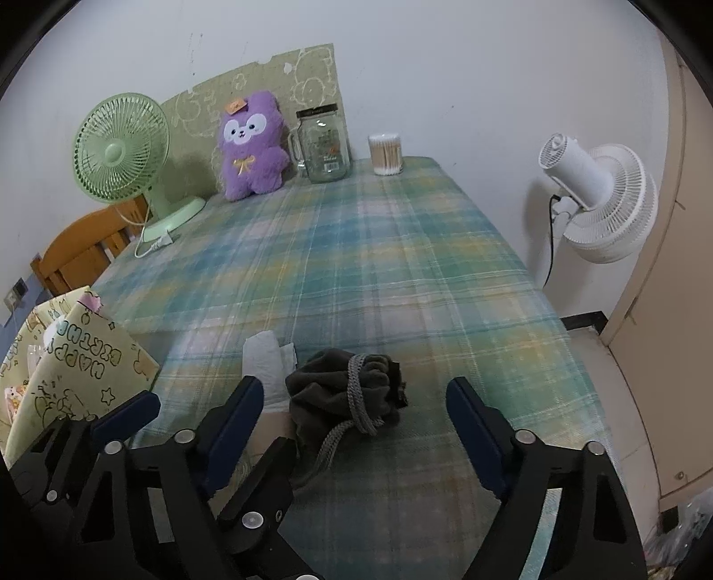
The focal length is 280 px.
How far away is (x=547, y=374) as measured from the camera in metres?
0.14

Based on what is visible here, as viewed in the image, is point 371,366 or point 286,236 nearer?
point 371,366

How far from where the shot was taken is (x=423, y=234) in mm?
276

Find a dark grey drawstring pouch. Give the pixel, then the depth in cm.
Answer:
[346,397], 12.3 cm

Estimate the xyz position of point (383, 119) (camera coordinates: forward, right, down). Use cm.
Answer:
(46.7, 6.0, -38.5)

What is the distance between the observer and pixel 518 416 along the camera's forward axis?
128mm

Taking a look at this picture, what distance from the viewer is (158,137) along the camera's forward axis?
32.4cm

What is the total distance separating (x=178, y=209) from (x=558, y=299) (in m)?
1.22

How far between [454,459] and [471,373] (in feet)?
0.18

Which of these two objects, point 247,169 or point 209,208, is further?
point 209,208

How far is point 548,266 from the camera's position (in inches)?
20.42

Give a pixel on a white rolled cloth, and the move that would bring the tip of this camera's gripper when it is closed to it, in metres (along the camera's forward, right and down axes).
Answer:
[268, 362], offset (0.043, -0.058, -0.001)

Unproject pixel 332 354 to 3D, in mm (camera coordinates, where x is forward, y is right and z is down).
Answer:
(143, -12, 25)

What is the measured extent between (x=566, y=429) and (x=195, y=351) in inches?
10.91

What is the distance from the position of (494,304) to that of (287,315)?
16.4 cm

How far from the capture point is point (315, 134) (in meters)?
0.39

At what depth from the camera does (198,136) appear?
46.0cm

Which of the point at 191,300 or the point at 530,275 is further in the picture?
the point at 191,300

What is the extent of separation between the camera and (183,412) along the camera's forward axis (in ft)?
0.53
